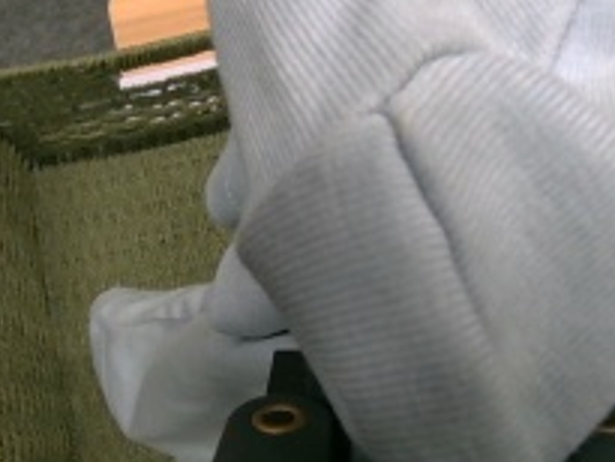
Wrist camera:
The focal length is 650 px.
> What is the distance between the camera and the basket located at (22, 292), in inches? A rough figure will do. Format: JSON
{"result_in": 17}
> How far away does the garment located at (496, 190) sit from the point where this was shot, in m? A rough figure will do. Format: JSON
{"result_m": 0.06}
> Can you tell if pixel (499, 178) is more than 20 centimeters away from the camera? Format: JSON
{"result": false}
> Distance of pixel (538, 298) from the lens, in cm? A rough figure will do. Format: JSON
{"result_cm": 7}
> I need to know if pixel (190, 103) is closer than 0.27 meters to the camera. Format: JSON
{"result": false}
